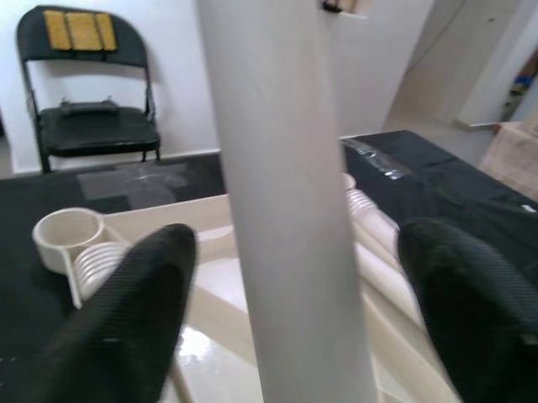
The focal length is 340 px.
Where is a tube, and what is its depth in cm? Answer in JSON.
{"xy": [277, 210], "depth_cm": 9.0}
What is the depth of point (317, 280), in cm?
8.9
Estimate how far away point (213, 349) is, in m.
0.255
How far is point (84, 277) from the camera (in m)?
0.253
